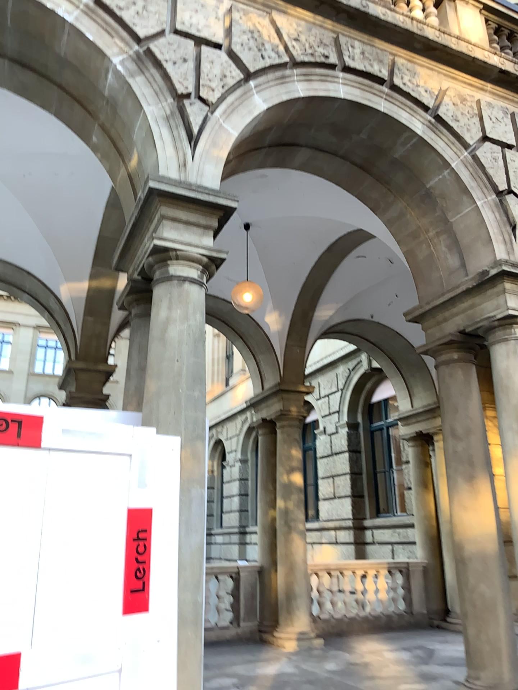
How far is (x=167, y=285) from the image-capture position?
12.4ft

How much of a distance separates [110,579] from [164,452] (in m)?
0.67

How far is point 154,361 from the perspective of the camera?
11.6 ft

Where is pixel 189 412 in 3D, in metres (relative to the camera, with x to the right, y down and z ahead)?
(-0.40, 0.44, 3.37)

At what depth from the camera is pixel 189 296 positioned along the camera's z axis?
365 cm

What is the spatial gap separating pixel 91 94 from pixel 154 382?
239 centimetres

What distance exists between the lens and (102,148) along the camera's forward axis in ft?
15.6

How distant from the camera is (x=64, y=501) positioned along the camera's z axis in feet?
8.83

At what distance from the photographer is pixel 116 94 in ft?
13.5

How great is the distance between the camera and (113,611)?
2.74 metres

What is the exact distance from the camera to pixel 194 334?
3.58 meters

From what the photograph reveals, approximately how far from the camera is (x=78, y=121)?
15.4 ft

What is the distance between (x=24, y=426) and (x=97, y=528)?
2.01 ft

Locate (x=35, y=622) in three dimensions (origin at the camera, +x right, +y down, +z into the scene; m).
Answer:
(-0.96, 1.23, 2.47)

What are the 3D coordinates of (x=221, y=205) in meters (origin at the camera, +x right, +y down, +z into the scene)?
(-0.24, -0.89, 3.83)
